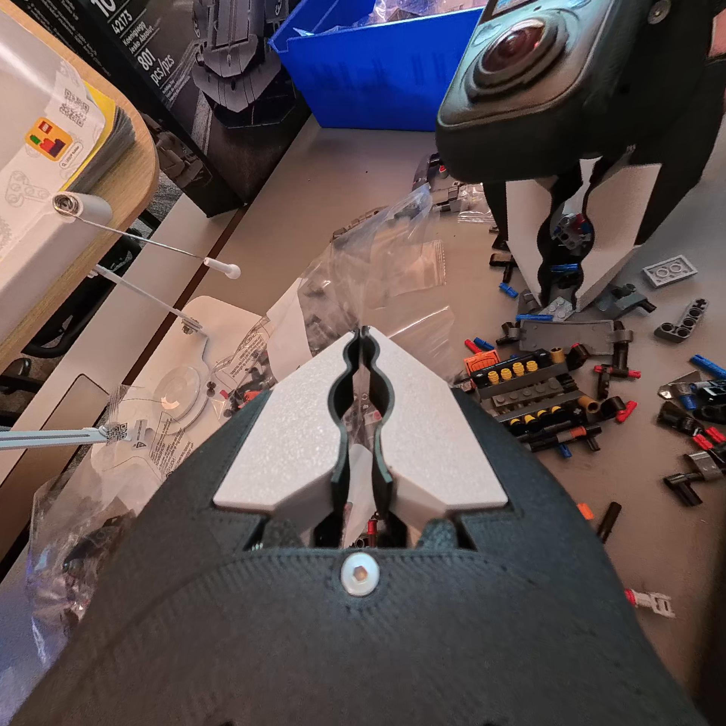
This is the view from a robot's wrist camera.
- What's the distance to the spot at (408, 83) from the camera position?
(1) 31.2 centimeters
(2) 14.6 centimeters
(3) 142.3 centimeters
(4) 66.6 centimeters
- 1
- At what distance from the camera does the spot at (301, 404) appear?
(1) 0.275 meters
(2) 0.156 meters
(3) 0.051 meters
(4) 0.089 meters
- 4
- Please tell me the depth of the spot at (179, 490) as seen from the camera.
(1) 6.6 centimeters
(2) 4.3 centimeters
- 1
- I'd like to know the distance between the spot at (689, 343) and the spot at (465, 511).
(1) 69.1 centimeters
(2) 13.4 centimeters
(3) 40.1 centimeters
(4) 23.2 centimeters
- 4
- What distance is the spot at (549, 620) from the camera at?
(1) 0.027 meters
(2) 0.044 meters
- 2
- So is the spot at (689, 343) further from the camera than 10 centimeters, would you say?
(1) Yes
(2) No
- 1
